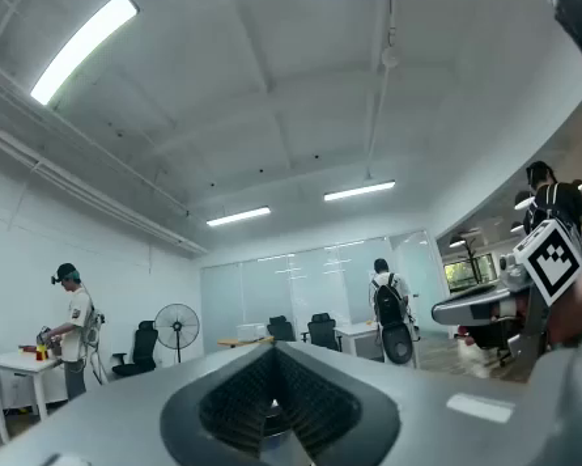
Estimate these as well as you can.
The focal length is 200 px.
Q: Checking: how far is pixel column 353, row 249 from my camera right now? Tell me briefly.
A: I'd estimate 4.36 m.
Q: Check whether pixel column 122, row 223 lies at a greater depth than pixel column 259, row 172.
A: No.
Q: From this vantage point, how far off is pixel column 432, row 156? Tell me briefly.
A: I'd estimate 3.78 m.
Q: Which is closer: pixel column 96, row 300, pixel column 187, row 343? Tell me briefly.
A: Pixel column 96, row 300.
